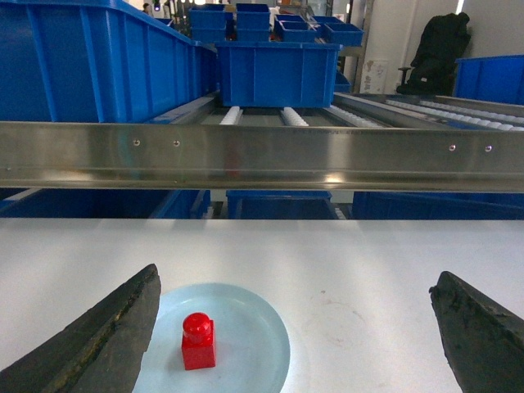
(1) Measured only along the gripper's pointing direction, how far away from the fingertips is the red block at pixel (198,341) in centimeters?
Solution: 12.6 centimetres.
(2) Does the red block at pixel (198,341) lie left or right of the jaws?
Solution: Left.
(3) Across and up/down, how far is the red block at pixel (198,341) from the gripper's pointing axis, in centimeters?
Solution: Left 7.8 centimetres / down 20.0 centimetres.
